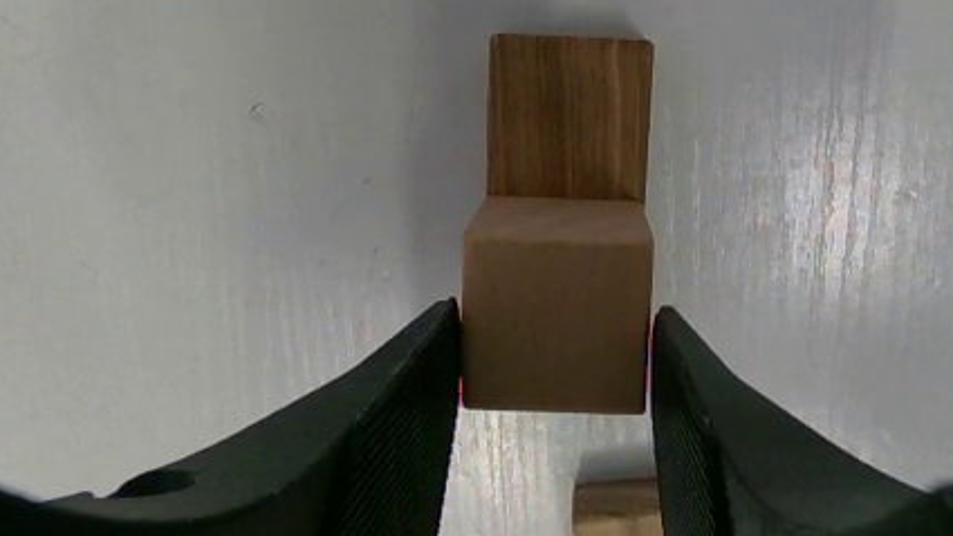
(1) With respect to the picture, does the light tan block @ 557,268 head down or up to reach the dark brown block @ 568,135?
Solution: up
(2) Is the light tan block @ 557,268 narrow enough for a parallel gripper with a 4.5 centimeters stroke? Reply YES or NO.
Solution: YES
